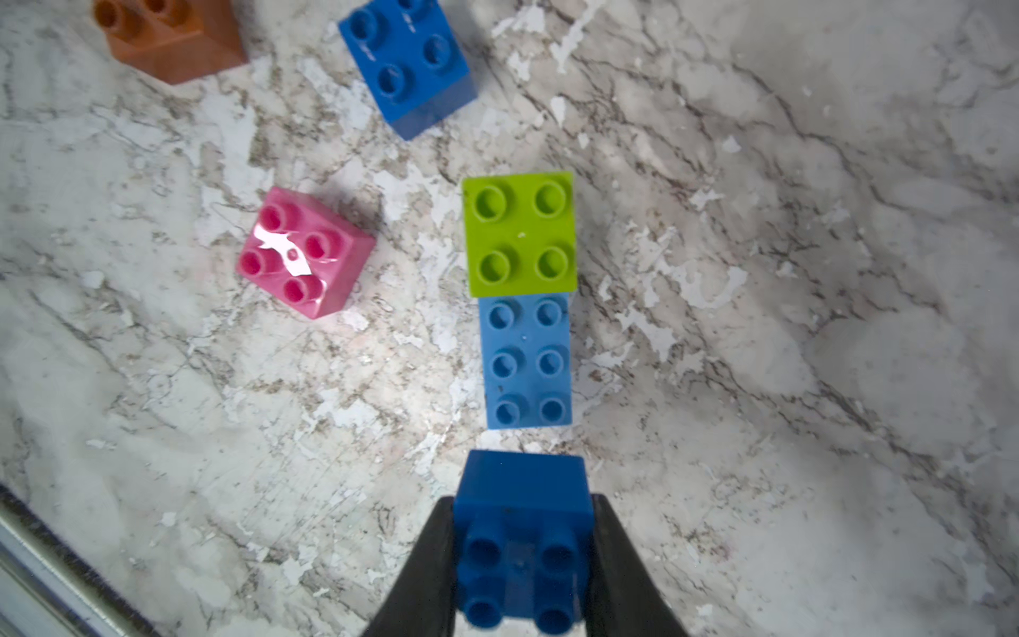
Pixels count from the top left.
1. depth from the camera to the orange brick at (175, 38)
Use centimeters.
11.3
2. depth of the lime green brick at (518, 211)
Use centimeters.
10.7
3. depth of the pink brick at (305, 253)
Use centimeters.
11.8
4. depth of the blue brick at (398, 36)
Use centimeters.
11.2
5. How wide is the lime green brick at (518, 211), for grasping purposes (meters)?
0.033
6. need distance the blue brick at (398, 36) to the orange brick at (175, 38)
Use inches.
2.8
